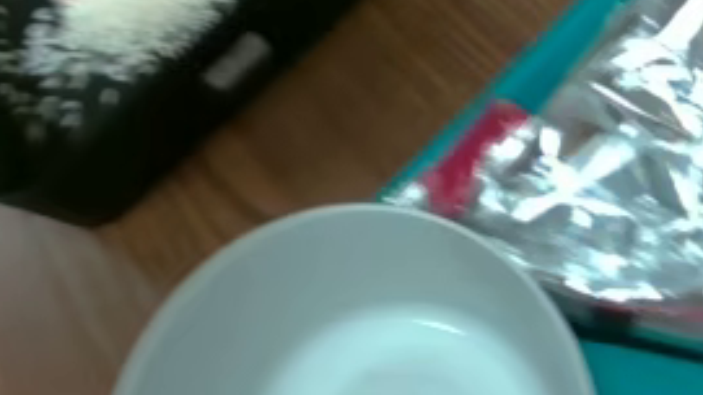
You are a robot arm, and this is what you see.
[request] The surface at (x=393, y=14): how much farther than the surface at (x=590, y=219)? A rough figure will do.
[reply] 11 centimeters behind.
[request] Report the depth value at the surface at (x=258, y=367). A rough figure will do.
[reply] About 24 centimeters from the camera.
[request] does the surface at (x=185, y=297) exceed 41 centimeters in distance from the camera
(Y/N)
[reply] N
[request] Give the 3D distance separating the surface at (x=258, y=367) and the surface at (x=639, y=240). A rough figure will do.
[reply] I get 11 centimeters.
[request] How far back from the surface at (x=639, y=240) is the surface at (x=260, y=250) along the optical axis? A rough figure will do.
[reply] Approximately 3 centimeters.
